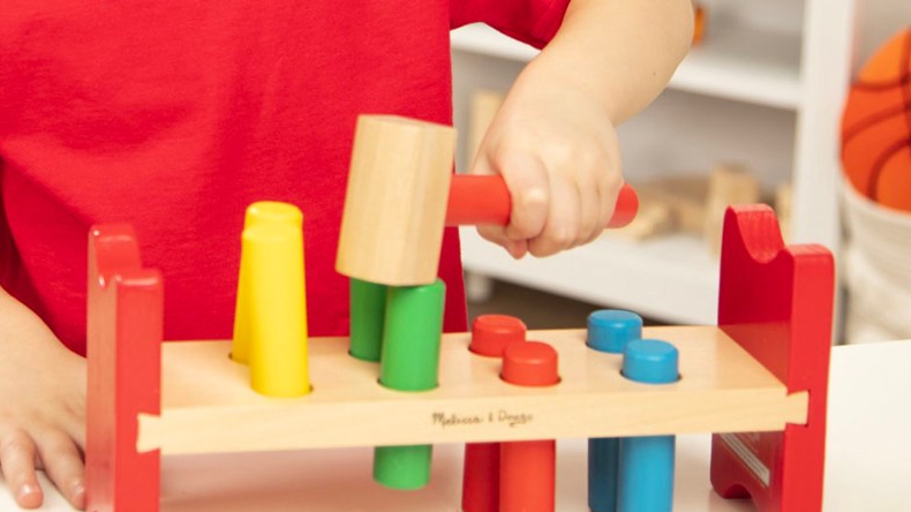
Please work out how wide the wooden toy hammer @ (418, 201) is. It's about 5.6 cm across.
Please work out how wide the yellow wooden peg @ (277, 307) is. My estimate is 2.1 cm.
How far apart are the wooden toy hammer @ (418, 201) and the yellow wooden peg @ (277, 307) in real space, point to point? About 6.2 cm apart.
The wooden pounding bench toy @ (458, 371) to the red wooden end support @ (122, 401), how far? My estimate is 12.7 cm.
